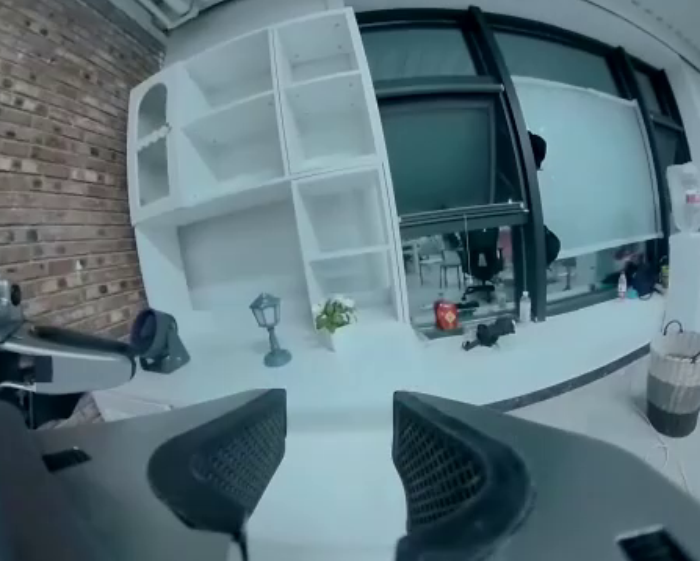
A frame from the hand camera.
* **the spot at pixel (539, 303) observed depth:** 125.2cm.
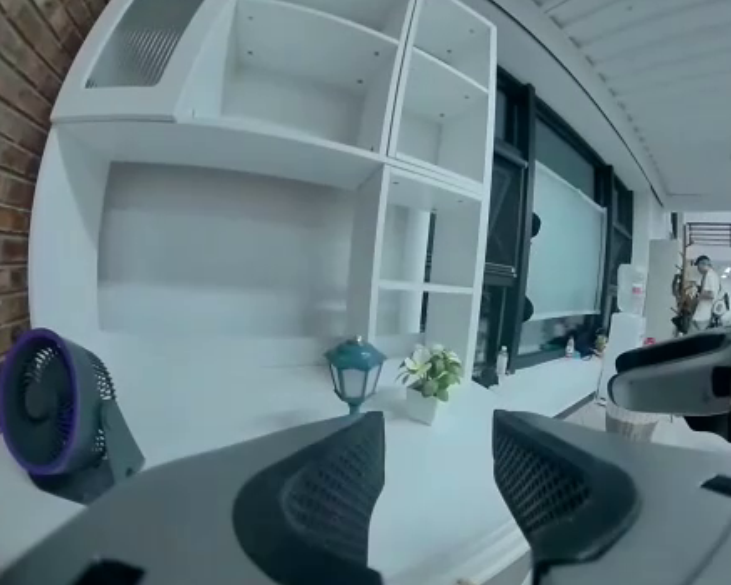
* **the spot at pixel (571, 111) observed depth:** 139.0cm.
